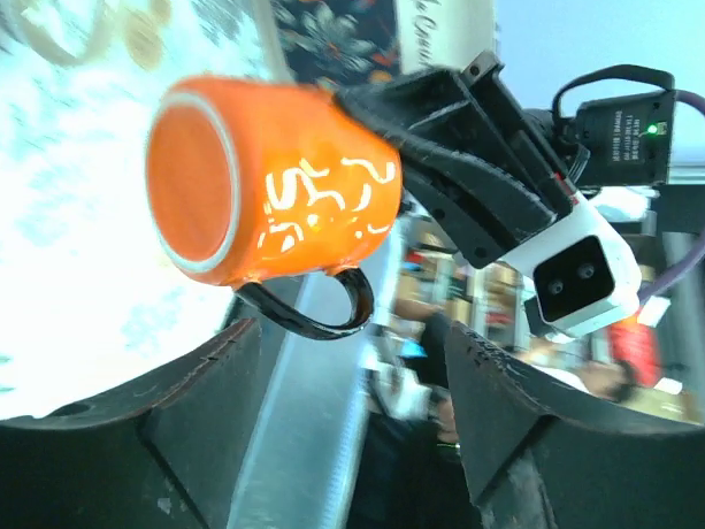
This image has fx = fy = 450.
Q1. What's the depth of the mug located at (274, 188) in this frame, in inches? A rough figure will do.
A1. 6 in

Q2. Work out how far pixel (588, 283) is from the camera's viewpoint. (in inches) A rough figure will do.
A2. 9 in

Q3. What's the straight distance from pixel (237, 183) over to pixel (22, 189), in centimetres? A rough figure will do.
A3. 20 cm

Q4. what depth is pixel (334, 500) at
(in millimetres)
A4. 827 mm

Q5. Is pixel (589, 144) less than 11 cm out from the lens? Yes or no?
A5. No

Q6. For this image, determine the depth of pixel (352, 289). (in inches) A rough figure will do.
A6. 9 in

